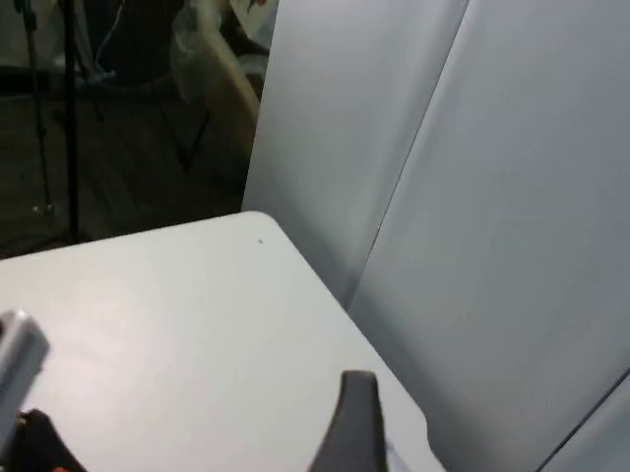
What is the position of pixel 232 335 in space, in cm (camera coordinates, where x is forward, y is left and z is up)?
(88.3, 12.0, -12.2)

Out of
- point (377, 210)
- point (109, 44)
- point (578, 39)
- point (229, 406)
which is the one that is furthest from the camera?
point (109, 44)

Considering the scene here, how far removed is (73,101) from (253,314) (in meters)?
0.839

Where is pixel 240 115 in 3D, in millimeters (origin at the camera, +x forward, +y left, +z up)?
(2016, 246, 463)

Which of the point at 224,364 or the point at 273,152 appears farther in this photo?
the point at 273,152

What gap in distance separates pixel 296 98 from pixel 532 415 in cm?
65.0

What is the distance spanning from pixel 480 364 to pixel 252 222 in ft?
1.588

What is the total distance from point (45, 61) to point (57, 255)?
1950 millimetres

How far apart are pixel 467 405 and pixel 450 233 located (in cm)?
24.7

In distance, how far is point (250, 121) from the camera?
197.3 cm

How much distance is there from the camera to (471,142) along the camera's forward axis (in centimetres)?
75.2

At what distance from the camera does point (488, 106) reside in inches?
28.29

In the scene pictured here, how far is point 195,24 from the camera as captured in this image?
208.3 centimetres

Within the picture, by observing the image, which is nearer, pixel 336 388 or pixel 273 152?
pixel 336 388

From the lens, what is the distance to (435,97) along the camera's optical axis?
79.0cm

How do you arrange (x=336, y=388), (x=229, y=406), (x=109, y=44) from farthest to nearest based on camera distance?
(x=109, y=44) > (x=336, y=388) > (x=229, y=406)

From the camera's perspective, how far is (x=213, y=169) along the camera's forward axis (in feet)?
8.654

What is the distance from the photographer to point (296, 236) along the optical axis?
1176 mm

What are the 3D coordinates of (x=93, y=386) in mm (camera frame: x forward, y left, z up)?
(766, 280, -170)

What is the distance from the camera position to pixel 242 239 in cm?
105.1

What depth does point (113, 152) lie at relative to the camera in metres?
2.549

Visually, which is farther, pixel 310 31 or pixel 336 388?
pixel 310 31

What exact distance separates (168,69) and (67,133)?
1677 mm
